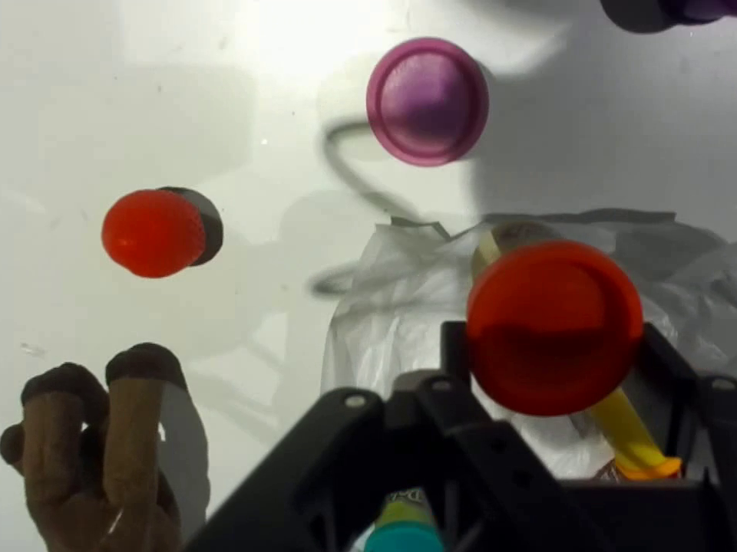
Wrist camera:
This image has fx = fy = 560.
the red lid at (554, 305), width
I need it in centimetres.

Somewhere near 4.7cm.

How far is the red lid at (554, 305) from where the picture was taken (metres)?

Approximately 0.155m.

